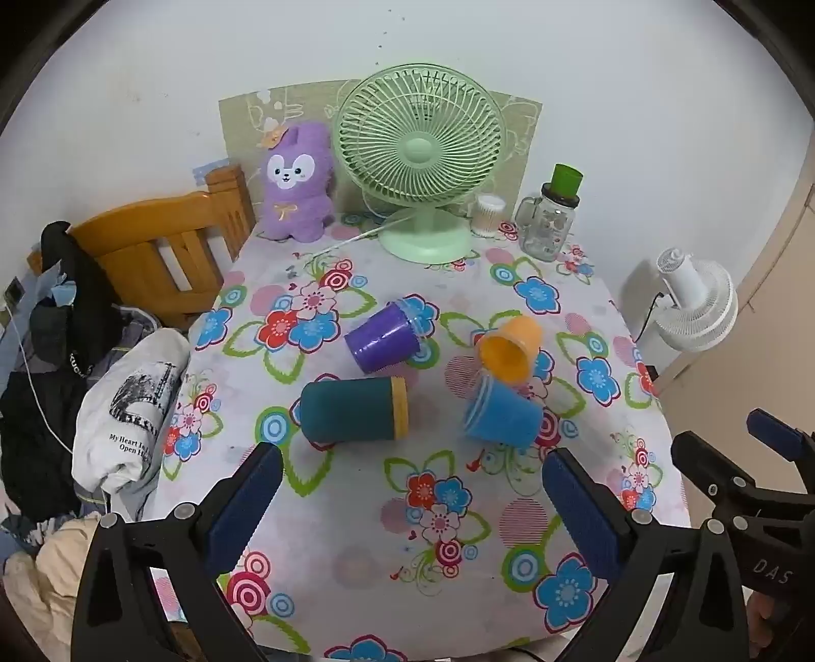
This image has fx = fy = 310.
> Supposing the image were spun a quarter turn four times, would the blue cup seen at (499, 414) lie to the right or left of the purple plush rabbit? Answer in JSON.
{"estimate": "right"}
> Suppose the image is cut in two down the middle and only the right piece is saved. Is the green lid in the saved piece? Answer in JSON.
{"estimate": "yes"}
> Working leftmost-first in the camera view, which should be grasped before the other, the green lid or the purple plush rabbit? Answer in JSON.
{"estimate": "the purple plush rabbit"}
> If the purple plush rabbit and the blue cup seen at (499, 414) were slid sideways until both sat on one line of sight from the camera, which would be hidden behind the other, the purple plush rabbit or the blue cup seen at (499, 414)? Answer in JSON.
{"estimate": "the purple plush rabbit"}
